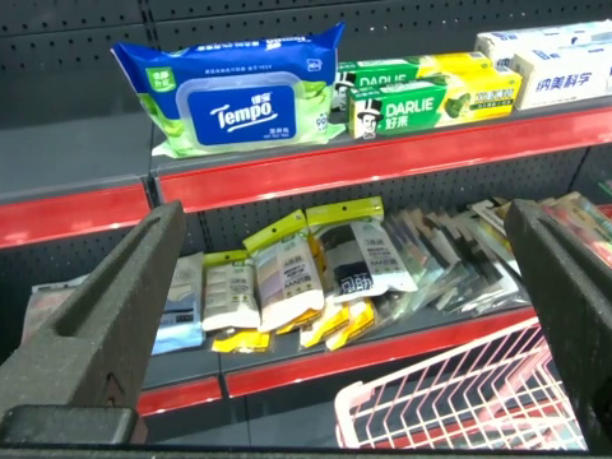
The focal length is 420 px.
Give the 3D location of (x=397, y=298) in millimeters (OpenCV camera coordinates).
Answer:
(188, 142, 843)

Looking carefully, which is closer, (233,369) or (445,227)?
(233,369)

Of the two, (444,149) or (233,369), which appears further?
(233,369)

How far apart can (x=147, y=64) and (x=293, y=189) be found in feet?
0.602

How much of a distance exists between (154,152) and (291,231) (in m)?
0.438

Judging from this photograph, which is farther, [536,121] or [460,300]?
[460,300]

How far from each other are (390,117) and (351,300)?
0.447 meters

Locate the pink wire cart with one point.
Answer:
(480, 395)

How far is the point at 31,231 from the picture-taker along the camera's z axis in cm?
40.8

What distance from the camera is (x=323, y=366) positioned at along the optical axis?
836 mm

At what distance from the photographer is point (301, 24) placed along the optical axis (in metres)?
0.631

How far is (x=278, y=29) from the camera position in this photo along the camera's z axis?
62.6 cm

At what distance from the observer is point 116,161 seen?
1.427 ft

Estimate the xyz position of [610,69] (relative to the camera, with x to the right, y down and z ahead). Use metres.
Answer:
(0.342, -0.180, 0.459)

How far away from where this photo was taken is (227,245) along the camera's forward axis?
0.873 metres

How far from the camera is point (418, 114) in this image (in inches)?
17.37

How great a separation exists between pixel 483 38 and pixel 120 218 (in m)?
0.456

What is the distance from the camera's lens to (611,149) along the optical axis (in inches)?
36.62
